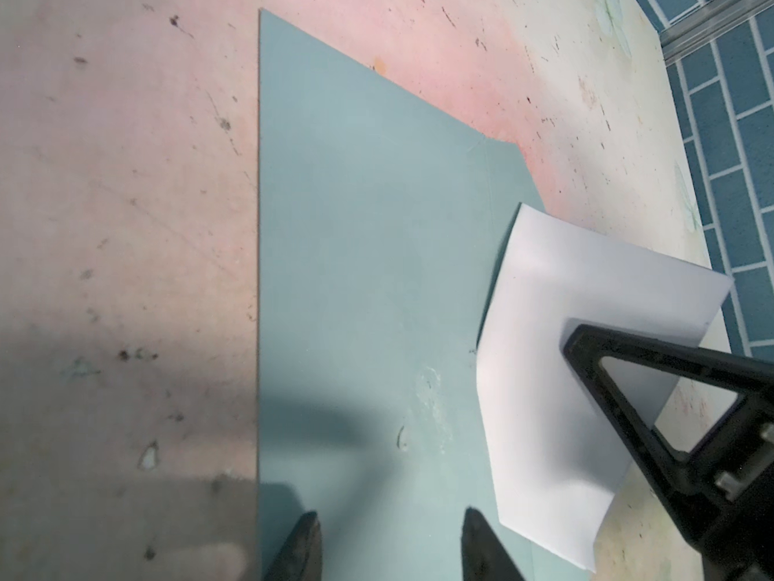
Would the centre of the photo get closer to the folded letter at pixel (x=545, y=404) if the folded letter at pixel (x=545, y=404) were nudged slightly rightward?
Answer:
no
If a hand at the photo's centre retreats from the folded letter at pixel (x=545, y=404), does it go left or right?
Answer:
left
